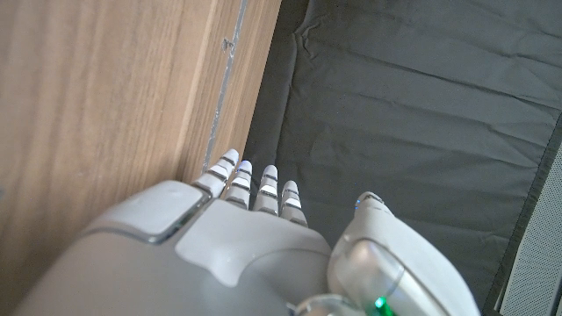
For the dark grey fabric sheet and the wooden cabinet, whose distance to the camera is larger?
the dark grey fabric sheet

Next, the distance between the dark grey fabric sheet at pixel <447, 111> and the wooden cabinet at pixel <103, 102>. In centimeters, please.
It comes to 71.5 centimetres.

